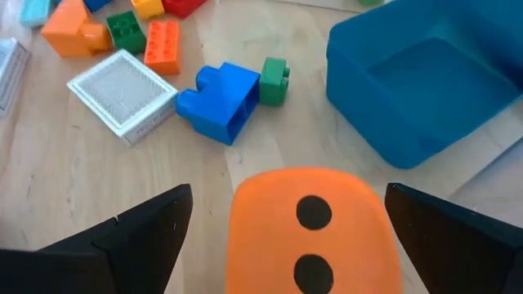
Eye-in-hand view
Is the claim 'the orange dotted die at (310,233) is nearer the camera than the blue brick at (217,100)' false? no
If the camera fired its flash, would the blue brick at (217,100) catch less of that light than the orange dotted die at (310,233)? yes
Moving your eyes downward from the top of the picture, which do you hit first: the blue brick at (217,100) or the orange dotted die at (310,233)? the blue brick
